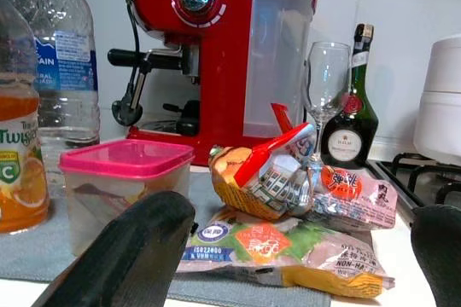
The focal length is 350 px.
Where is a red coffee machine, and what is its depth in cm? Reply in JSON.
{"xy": [234, 36], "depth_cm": 47.0}
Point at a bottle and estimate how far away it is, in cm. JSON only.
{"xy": [347, 137], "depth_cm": 58.5}
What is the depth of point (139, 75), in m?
0.53
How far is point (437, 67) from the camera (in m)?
0.49
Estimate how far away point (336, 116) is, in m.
0.58
